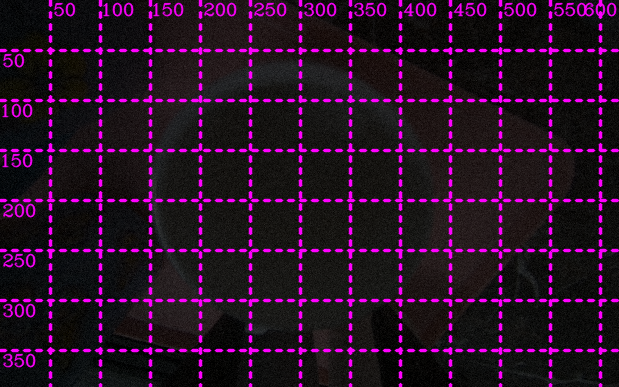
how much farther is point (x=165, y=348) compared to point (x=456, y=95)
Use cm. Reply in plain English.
The depth gap between point (x=456, y=95) and the farther point (x=165, y=348) is 10.7 cm.
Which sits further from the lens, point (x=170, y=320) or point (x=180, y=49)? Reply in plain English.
In terms of distance to the camera, between point (x=180, y=49) and point (x=170, y=320) the larger belongs to point (x=170, y=320).
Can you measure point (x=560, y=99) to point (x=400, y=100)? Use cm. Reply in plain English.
Measured point to point, point (x=560, y=99) and point (x=400, y=100) are 10.0 cm apart.
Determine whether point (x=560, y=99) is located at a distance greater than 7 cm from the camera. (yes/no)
Yes
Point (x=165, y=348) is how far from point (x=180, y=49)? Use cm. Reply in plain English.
The real-world distance between point (x=180, y=49) and point (x=165, y=348) is approximately 26.2 cm.
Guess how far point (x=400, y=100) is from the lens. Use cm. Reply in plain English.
From the lens, point (x=400, y=100) is about 12.7 cm away.
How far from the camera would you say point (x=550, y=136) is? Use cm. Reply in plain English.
From the lens, point (x=550, y=136) is about 12.6 cm away.
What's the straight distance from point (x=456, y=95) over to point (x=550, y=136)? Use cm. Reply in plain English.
The distance from point (x=456, y=95) to point (x=550, y=136) is 6.2 cm.
